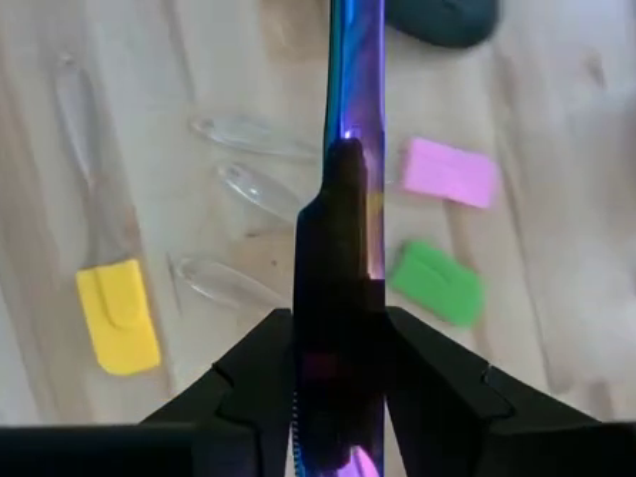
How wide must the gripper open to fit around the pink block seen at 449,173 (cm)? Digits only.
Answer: 3.0
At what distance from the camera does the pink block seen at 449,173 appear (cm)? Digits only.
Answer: 28.1
